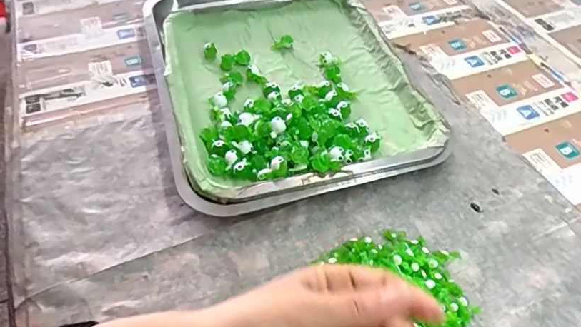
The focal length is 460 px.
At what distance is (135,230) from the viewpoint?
383mm

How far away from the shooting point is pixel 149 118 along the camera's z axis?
466 mm

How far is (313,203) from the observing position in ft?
1.33

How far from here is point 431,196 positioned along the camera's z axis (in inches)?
16.27

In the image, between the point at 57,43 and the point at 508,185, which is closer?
the point at 508,185

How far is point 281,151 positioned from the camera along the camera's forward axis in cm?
40.3

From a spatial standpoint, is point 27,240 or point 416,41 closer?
point 27,240

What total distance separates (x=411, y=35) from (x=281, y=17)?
16.7 centimetres

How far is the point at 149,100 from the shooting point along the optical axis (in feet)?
1.59

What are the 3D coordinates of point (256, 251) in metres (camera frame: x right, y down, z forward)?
(-0.028, 0.072, 0.378)

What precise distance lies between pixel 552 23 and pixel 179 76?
19.46 inches

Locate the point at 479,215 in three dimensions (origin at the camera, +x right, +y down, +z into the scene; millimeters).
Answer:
(167, 46, 401)

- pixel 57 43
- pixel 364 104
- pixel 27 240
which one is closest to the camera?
pixel 27 240

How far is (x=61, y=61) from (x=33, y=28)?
0.303 ft

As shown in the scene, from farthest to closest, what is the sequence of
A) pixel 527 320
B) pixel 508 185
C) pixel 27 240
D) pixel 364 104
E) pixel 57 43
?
pixel 57 43, pixel 364 104, pixel 508 185, pixel 27 240, pixel 527 320

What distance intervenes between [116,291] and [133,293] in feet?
0.04

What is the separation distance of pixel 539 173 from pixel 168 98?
0.37 m

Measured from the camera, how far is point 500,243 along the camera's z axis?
0.38 meters

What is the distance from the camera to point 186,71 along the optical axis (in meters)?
0.48

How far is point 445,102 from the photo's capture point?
19.50 inches

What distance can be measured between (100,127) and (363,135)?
25.8 centimetres

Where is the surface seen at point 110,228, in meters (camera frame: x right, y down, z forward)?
(-0.147, 0.053, 0.383)
